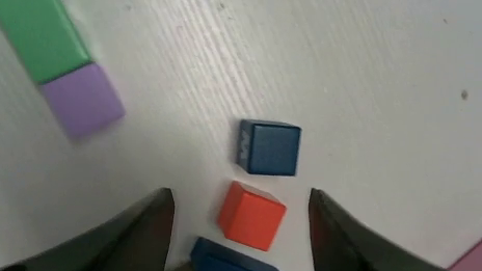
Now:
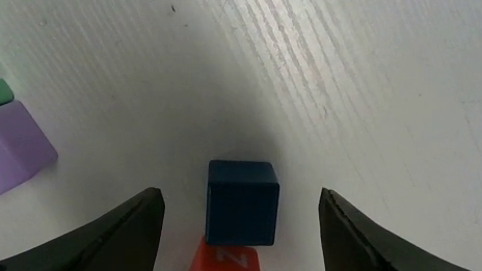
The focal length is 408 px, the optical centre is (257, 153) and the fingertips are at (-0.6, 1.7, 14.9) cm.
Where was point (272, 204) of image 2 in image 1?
[295, 142]
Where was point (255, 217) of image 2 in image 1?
[283, 152]
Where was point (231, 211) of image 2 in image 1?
[267, 146]
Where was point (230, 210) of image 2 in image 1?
[266, 145]
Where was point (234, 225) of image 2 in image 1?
[267, 157]
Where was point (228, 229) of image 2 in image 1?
[264, 161]
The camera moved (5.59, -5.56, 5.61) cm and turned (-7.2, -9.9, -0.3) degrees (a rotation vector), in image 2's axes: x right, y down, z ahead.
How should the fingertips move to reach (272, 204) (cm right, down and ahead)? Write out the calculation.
In image 1: (295, 142)
Lens distortion: small
Without the rotation = (295, 142) rotated by (7.2, 9.9, 0.3) degrees = (369, 89)
Shift in y = 89 - 204 = -115 px
Pixels from centre = 89 - 153 = -64 px
Depth = (focal length * move down - pixels from centre * move ahead) / shift = (408 * (-5.56) - (-64) * 5.61) / (-115) = (-2268.48 - (-359.04)) / (-115) = -1909.44 / (-115) = 16.6 cm
Right of the camera = (x - centre x) * depth / focal length = (272 - 257) * 16.6 / 408 = 0.6 cm
Down from the camera = (y - centre y) * depth / focal length = (204 - 153) * 16.6 / 408 = 2.1 cm
Offset = (right, down, depth) - fingertips = (0.6, 2.1, 16.6) - (-0.6, 1.7, 14.9) = (1.2, 0.4, 1.7) cm
Between the fingers? maybe
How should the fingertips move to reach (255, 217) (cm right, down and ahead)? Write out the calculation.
In image 1: (283, 152)
Lens distortion: small
Without the rotation = (283, 152) rotated by (7.2, 9.9, 0.3) degrees = (356, 100)
Shift in y = 100 - 217 = -117 px
Pixels from centre = 100 - 153 = -53 px
Depth = (focal length * move down - pixels from centre * move ahead) / shift = (408 * (-5.56) - (-53) * 5.61) / (-117) = (-2268.48 - (-297.33)) / (-117) = -1971.15 / (-117) = 16.8 cm
Right of the camera = (x - centre x) * depth / focal length = (255 - 257) * 16.8 / 408 = -0.1 cm
Down from the camera = (y - centre y) * depth / focal length = (217 - 153) * 16.8 / 408 = 2.6 cm
Offset = (right, down, depth) - fingertips = (-0.1, 2.6, 16.8) - (-0.6, 1.7, 14.9) = (0.5, 0.9, 1.9) cm
Between the fingers? no
